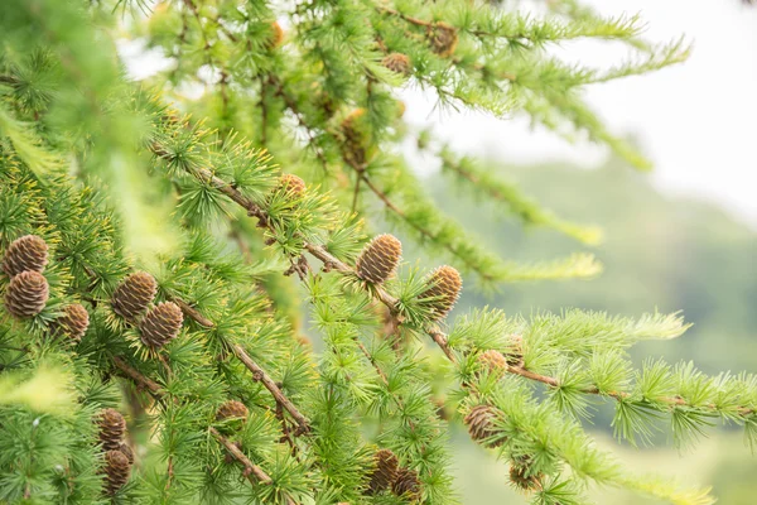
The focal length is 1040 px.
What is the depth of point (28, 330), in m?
0.448
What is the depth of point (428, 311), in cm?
47.3
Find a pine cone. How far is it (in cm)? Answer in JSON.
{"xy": [355, 139], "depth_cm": 67.5}
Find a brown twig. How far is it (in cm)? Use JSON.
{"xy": [252, 369], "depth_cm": 47.9}
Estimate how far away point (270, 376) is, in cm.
49.4
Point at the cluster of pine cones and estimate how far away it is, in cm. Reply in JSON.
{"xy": [387, 264], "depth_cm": 47.6}
